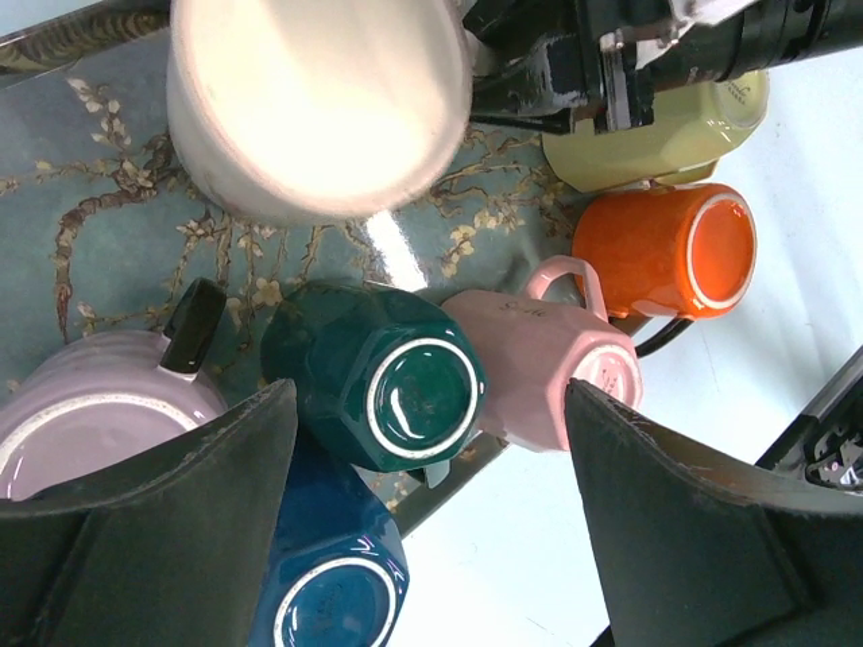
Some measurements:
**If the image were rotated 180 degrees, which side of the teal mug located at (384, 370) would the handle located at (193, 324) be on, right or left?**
right

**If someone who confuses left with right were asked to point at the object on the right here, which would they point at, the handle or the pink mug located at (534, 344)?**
the handle

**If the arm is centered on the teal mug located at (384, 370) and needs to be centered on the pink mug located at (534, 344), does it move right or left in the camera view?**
right

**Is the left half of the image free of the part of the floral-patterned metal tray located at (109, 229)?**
no

